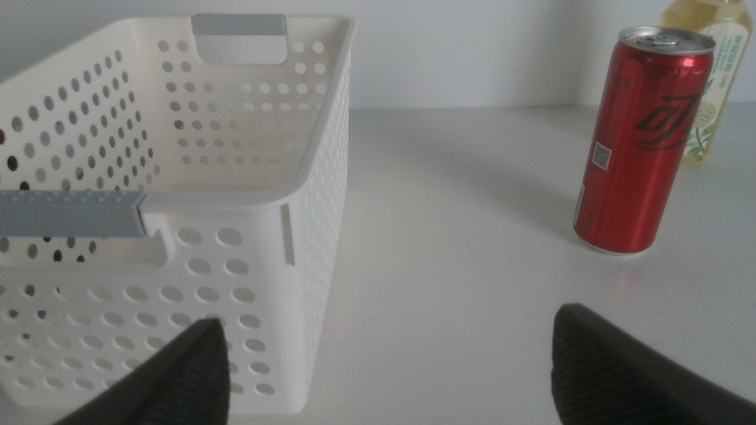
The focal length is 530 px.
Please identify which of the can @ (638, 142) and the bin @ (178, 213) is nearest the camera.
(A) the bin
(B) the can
(A)
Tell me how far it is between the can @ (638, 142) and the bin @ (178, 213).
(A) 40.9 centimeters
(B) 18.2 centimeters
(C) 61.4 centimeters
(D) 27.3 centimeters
(D)
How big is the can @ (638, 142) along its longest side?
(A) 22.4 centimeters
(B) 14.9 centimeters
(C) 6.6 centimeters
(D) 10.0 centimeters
(B)
